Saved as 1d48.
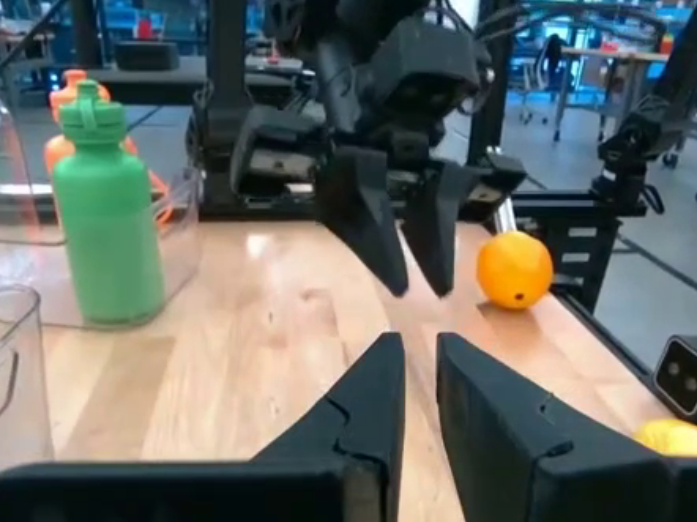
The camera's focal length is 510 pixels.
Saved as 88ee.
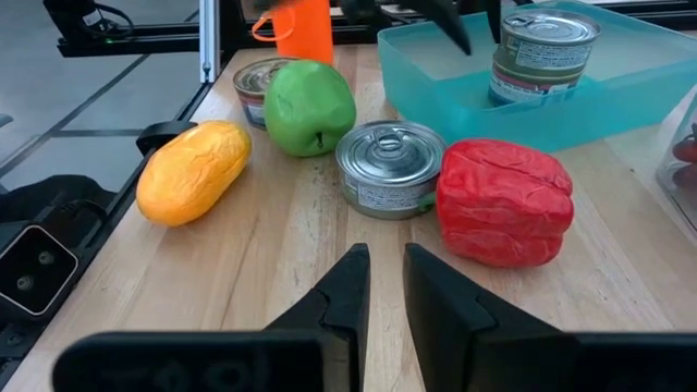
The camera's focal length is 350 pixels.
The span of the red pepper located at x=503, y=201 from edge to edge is 7.2 centimetres.
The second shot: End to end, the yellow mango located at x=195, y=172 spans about 10.0 centimetres.
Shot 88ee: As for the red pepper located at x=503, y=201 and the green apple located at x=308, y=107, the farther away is the green apple.
